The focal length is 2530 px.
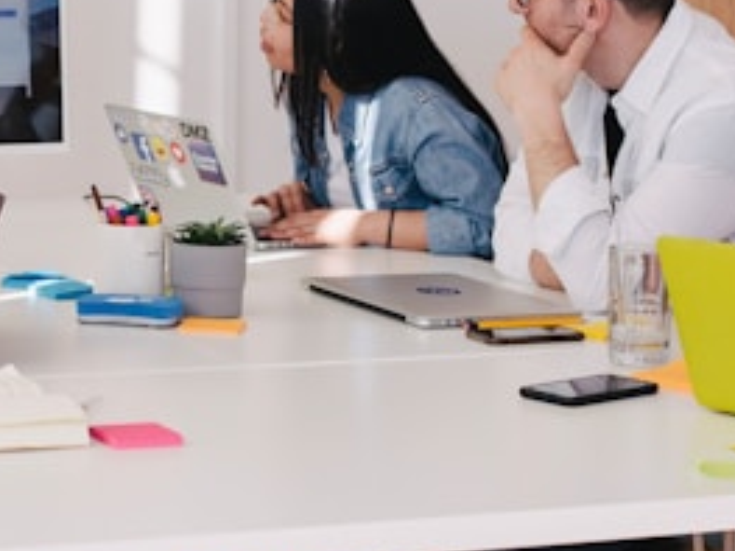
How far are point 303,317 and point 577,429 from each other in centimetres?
76

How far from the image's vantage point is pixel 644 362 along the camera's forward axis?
263cm

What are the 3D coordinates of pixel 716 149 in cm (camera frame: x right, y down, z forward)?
(42, -15, 308)

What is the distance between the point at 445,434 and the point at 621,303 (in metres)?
0.48

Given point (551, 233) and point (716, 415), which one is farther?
point (551, 233)

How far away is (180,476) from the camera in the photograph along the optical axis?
79.7 inches

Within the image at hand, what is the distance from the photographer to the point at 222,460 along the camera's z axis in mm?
2100

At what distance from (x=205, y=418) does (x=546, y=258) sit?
38.1 inches

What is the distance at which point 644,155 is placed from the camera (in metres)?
3.21

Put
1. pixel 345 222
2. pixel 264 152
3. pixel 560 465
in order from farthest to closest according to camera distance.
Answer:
pixel 264 152 → pixel 345 222 → pixel 560 465

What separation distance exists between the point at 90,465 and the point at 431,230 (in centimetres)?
171

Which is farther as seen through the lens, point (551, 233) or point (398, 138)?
point (398, 138)

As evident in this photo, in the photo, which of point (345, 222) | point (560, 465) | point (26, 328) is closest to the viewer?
point (560, 465)

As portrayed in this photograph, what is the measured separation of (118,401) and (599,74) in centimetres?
115

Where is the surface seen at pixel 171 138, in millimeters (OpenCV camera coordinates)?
(-250, -175, 3234)

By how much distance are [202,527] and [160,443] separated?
32cm

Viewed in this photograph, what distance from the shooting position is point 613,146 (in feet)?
11.6

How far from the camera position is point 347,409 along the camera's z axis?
92.9 inches

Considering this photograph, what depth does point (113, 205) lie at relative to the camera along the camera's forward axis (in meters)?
3.11

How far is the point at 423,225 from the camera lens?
12.3ft

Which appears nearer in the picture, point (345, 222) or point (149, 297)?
point (149, 297)

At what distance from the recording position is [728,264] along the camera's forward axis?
2.32m

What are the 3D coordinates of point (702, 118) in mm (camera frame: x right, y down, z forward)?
(406, -190, 3102)
